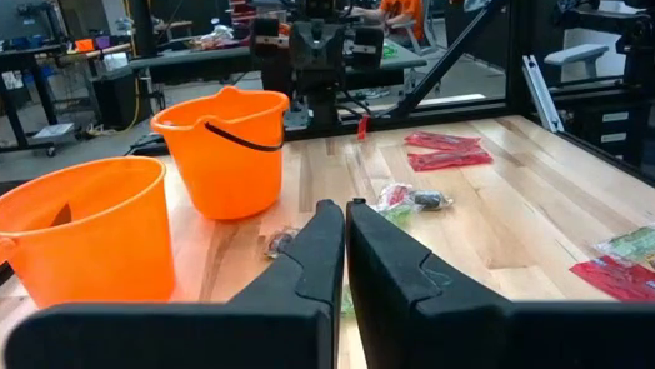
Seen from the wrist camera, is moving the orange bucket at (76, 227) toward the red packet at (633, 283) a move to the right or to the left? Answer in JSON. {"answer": "right"}
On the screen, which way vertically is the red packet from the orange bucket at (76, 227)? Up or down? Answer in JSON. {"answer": "down"}
